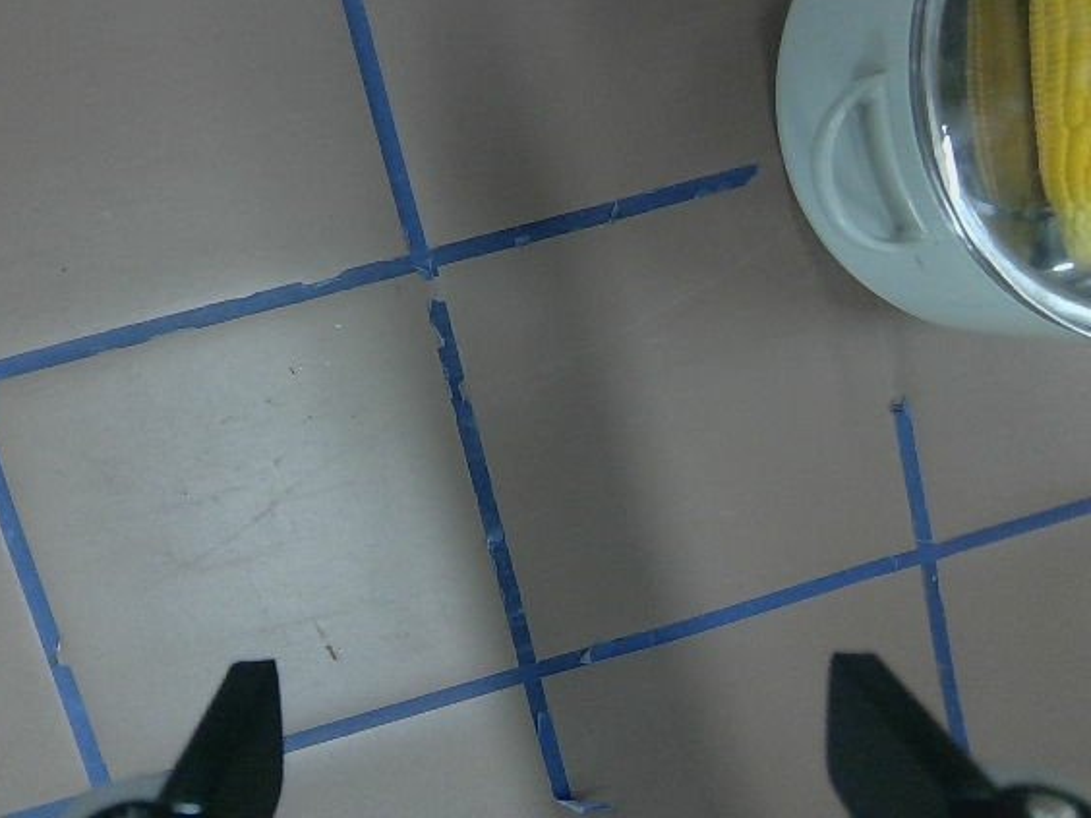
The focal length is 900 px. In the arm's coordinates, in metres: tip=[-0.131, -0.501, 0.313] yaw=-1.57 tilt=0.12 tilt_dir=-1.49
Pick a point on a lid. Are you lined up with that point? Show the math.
Lid: at (999, 49)
Spot straight below the gripper: (435, 405)
Offset right in the picture ≈ 0.279 m
Offset up in the picture ≈ 0.174 m
Picture right, in the arm's axes = (cos(yaw), sin(yaw)) = (cos(-1.57), sin(-1.57)) = (0.001, -1.000)
Picture up, in the arm's axes = (-sin(yaw), cos(yaw)) = (1.000, 0.001)
Move = offset right · picture right + offset up · picture up = 0.279 · (0.001, -1.000) + 0.174 · (1.000, 0.001) = (0.174, -0.279) m
Target = tip + move = (-0.131, -0.501) + (0.174, -0.279) = (0.043, -0.780) m
Length of the move = √(0.174² + (-0.279)²) = 0.329 m
Lined up (within 0.02 m)? 0.329 ≥ 0.02, so no
